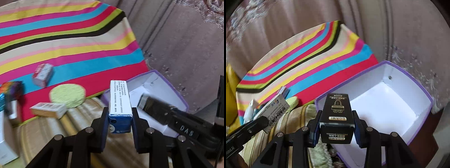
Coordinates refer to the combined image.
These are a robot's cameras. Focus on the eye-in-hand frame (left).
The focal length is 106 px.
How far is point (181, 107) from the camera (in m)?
0.409
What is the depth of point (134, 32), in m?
0.891
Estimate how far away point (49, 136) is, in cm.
11.2
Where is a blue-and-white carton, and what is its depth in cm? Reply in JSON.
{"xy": [120, 103], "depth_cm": 12.0}
